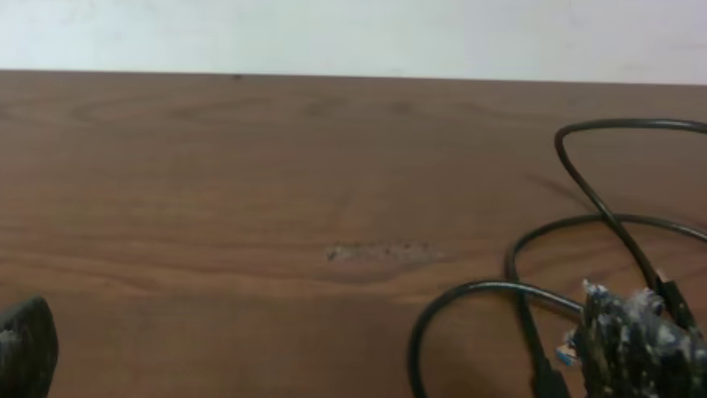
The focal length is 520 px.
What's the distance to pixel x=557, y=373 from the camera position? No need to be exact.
It's about 12 inches away.

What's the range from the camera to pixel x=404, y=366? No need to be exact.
Pixel x=404, y=366 sits about 12 inches away.

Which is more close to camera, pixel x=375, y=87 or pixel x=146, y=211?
Looks like pixel x=146, y=211.

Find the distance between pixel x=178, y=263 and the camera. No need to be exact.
Close to 14 inches.

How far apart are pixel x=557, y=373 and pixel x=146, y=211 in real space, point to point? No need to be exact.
Roughly 12 inches in a straight line.

